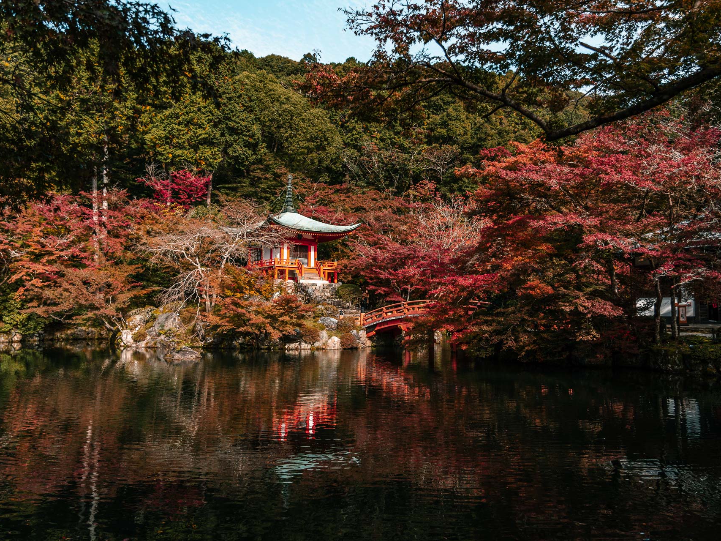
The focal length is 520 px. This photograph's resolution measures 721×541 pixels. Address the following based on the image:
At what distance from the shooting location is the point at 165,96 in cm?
494

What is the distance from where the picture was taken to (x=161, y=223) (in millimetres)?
21422

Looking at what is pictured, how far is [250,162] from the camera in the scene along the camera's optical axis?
29525mm

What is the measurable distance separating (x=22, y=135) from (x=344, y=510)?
4.93 metres

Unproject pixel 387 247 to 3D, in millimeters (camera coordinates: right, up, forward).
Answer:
(1158, 995, 22554)

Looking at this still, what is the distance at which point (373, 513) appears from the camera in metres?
4.46

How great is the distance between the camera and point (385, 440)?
674 centimetres

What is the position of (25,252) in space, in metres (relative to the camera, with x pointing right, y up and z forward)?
(-12.20, 0.64, 19.47)

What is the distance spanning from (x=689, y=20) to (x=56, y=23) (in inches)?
213

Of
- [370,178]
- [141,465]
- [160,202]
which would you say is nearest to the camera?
[141,465]

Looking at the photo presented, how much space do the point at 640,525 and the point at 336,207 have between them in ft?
79.8

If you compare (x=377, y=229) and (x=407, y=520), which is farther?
(x=377, y=229)

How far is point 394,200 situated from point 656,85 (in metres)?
22.4

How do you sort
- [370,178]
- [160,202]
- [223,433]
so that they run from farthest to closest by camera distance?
[370,178], [160,202], [223,433]

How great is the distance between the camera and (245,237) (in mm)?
20927

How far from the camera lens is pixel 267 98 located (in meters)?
29.8

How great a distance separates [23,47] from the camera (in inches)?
194

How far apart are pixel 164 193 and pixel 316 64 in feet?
69.5

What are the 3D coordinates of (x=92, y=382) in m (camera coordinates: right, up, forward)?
(-5.62, -2.35, 11.16)

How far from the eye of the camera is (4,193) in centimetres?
521

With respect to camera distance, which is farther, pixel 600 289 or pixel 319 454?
pixel 600 289

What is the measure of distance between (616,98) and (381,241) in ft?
62.0

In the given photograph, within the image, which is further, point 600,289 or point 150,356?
point 150,356
